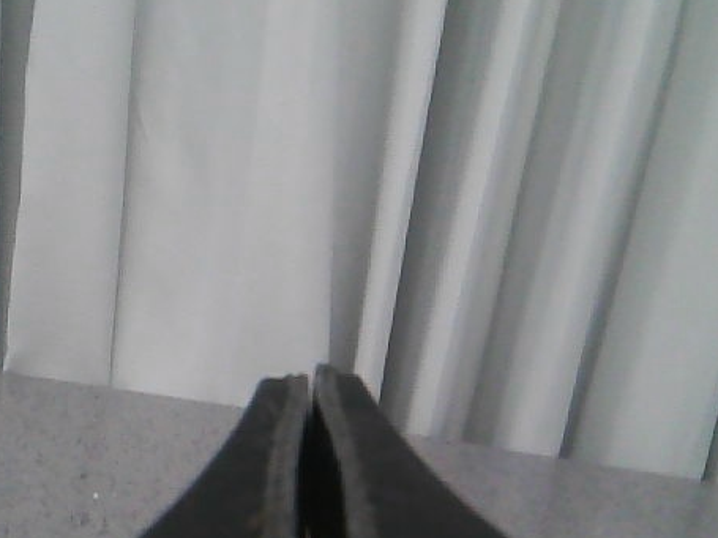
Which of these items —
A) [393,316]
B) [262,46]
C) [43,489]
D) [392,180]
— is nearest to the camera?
[43,489]

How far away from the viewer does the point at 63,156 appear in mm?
592

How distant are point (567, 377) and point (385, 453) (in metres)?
0.654

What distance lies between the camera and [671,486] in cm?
70.1

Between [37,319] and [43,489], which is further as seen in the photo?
[37,319]

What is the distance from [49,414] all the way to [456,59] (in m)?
0.435

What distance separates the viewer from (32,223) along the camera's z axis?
1.968ft

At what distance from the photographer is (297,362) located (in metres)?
0.669

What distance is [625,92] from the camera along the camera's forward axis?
25.74 inches

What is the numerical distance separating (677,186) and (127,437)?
511mm

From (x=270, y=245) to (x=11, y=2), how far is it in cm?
27.7

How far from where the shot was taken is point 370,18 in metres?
0.630

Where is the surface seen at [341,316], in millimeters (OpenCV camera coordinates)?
(-16, 42, 689)

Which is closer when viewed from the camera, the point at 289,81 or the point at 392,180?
the point at 289,81

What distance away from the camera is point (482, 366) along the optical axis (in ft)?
2.435

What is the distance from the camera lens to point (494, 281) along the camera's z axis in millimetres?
716

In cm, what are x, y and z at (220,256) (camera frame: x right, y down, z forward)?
(-11.7, -1.1, 64.7)

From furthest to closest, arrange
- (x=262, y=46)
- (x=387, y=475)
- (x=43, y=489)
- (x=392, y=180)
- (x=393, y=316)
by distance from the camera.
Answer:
(x=393, y=316), (x=392, y=180), (x=262, y=46), (x=43, y=489), (x=387, y=475)

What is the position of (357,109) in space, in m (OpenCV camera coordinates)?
(-0.001, -0.134, 0.647)

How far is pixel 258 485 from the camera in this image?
85 millimetres

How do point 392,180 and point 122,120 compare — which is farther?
point 392,180

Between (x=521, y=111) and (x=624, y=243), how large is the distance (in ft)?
0.530

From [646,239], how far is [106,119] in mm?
482
